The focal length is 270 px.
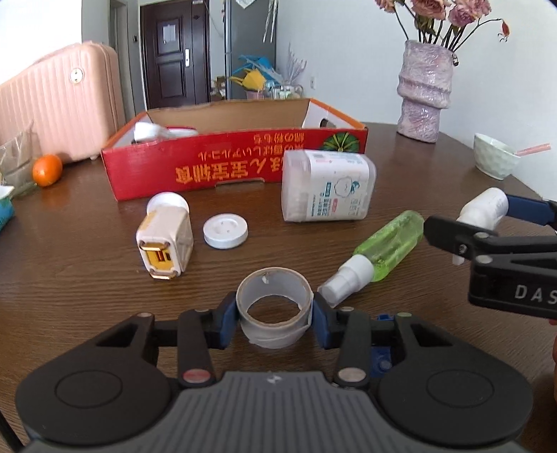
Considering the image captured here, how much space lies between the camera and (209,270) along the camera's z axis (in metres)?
0.205

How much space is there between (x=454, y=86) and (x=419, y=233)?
0.702m

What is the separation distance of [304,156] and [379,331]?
0.169 m

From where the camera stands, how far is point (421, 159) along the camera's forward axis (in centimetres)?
43.5

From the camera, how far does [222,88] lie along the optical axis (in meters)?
3.410

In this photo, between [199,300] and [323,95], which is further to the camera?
[323,95]

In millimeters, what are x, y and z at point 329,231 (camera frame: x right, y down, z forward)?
(48, 4, 250)

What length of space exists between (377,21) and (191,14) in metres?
3.877

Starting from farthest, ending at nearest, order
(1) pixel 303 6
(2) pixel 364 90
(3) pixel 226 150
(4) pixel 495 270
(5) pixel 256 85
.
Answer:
(5) pixel 256 85 → (1) pixel 303 6 → (2) pixel 364 90 → (3) pixel 226 150 → (4) pixel 495 270

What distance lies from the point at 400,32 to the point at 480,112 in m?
0.498

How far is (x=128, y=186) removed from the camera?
0.280 m

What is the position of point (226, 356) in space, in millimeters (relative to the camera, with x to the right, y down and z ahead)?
(-32, 79, 146)

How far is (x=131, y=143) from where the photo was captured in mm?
328

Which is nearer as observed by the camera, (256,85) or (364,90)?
(364,90)

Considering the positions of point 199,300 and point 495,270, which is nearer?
point 495,270

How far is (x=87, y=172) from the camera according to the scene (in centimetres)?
37.1

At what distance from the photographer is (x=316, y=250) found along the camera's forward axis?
22.7cm

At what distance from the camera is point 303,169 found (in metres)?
0.221

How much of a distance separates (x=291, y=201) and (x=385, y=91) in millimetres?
1003

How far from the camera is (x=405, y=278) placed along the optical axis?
0.201 metres

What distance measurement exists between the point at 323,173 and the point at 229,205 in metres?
0.111

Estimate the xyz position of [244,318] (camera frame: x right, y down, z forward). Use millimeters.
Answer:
(-17, 46, 126)

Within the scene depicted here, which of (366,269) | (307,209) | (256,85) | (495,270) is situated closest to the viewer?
(495,270)
